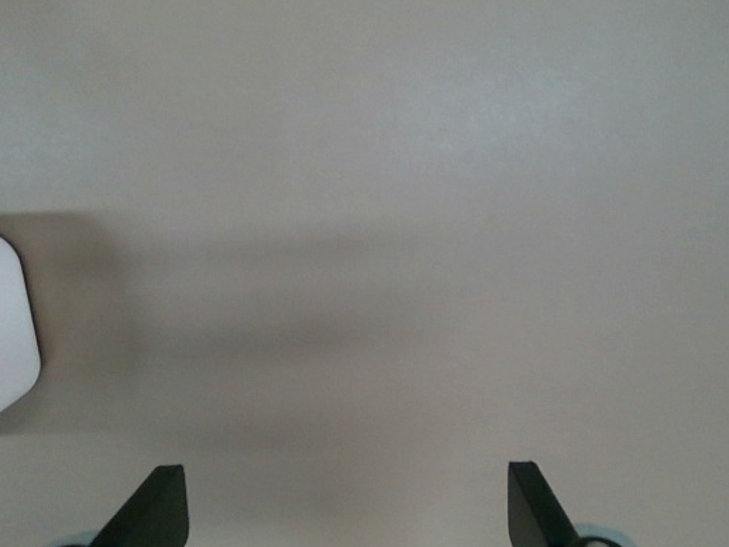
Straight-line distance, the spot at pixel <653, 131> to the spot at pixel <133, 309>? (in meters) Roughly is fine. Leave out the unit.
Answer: 0.59
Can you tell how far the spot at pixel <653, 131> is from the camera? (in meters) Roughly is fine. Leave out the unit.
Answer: 0.55
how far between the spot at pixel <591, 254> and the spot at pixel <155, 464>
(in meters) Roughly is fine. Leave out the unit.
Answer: 0.56
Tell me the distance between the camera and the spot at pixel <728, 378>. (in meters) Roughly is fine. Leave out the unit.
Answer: 0.59
